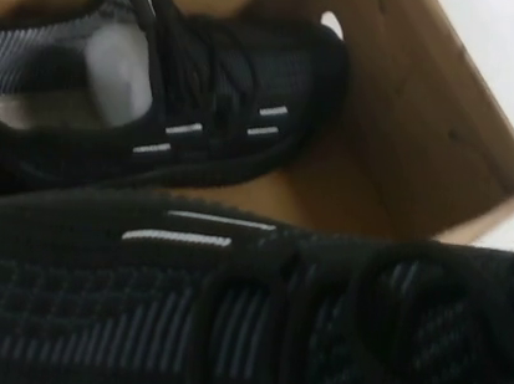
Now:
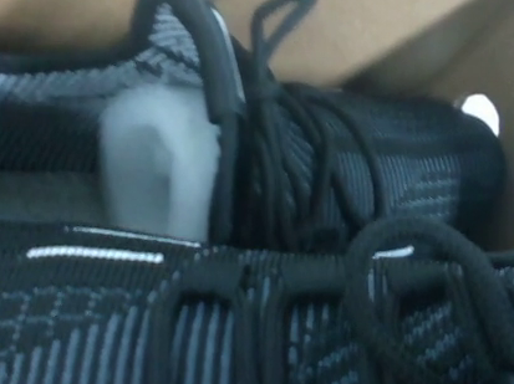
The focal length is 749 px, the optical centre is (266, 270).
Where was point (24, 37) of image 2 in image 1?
[36, 8]
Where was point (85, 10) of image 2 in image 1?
out of view
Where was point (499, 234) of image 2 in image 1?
[353, 101]
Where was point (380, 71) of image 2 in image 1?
[260, 5]
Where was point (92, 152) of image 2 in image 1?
[83, 73]
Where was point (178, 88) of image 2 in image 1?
[125, 24]
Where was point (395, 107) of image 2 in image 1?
[267, 25]
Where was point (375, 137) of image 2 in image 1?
[251, 42]
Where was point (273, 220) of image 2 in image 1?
[185, 87]
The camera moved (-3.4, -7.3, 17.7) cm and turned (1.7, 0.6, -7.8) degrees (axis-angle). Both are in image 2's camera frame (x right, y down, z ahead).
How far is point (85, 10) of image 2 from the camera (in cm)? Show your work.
Same point in image 1: out of view, so can't triangulate
Depth ≈ 22.0 cm
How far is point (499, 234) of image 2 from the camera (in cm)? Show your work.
Same point in image 1: (353, 101)
Lens distortion: small
Corrected for the turn = (353, 101) rotated by (-1.7, -0.6, 7.8) degrees = (365, 137)
Disparity in x = 365 - 499 = -134 px
Pixels from centre = 365 - 266 = 99 px
Depth = (focal length · move right - pixels from centre · move ahead) / disparity = (749 · (-3.4) - 99 · 17.7) / (-134) = (-2546.6 - 1752.3) / (-134) = -4298.9 / (-134) = 32.1 cm
